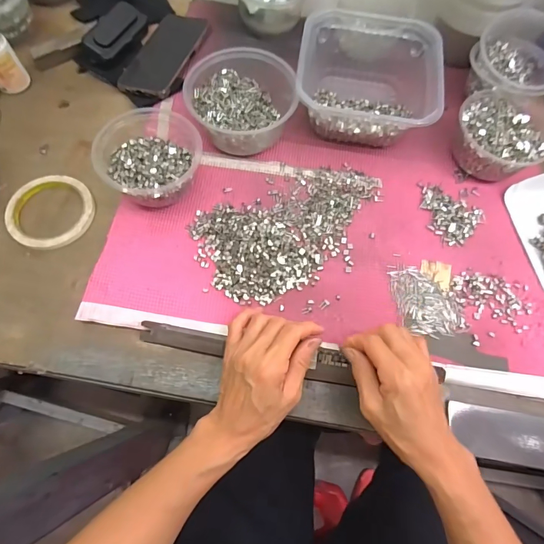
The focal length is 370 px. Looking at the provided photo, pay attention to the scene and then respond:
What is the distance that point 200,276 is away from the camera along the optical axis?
1.379 feet

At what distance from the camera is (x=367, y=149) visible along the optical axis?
49.6 centimetres

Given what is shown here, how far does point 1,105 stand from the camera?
50.9 cm

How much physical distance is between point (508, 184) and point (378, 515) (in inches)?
18.46

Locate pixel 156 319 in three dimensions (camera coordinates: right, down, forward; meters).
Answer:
(-0.123, 0.050, 0.397)

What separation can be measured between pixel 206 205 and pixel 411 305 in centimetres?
26.6

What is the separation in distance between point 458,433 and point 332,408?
126 mm

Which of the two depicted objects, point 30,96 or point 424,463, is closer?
point 424,463

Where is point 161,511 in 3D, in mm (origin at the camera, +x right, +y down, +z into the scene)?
(-95, 205, 320)

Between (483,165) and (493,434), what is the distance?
0.306 m

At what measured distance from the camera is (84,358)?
39.6cm

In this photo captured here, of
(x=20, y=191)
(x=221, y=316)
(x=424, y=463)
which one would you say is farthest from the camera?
(x=20, y=191)

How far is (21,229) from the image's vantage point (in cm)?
43.8

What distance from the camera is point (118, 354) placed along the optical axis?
399mm

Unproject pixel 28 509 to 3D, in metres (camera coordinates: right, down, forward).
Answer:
(-0.339, 0.331, 0.521)

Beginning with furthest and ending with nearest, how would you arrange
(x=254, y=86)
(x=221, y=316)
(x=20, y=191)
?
(x=254, y=86)
(x=20, y=191)
(x=221, y=316)

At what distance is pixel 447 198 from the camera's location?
47.1cm

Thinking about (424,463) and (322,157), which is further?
(322,157)

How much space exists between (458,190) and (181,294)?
0.370 meters

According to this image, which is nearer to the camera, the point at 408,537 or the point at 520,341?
the point at 520,341

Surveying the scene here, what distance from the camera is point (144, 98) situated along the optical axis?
1.662ft

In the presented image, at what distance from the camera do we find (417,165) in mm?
492

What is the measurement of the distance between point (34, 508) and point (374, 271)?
22.63 inches
